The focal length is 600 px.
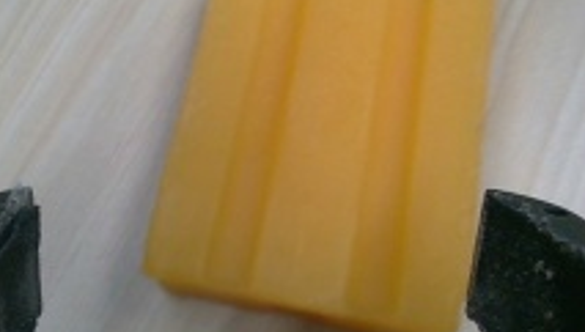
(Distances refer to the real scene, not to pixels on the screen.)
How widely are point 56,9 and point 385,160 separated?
0.395ft

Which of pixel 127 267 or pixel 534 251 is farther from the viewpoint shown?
pixel 127 267

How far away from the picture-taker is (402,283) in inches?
5.13

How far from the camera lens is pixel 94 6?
18.9 cm

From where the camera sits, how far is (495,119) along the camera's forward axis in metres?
0.178

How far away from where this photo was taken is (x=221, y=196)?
0.444ft

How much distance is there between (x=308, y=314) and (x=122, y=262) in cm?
5.7

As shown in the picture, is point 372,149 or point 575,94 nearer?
point 372,149

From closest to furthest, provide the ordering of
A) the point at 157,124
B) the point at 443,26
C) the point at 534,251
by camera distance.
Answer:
the point at 534,251 < the point at 443,26 < the point at 157,124

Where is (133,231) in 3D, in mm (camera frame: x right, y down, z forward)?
(-45, 18, 162)

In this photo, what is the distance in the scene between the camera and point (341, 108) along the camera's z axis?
144 mm

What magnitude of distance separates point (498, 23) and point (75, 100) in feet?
0.425

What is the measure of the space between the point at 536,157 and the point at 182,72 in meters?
0.103

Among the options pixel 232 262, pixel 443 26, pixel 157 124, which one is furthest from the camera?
pixel 157 124

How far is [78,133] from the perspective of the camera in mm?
173

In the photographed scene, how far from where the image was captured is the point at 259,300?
0.129 meters

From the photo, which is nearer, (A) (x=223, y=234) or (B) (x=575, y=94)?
(A) (x=223, y=234)

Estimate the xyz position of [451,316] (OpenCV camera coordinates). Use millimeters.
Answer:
(32, 32, 129)

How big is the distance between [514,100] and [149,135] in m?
0.105

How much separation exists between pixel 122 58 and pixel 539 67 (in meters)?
0.124

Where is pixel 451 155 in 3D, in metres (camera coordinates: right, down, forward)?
(0.035, -0.002, 0.141)

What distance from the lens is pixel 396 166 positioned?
141 millimetres

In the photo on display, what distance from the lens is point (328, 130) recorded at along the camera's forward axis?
14.2 cm
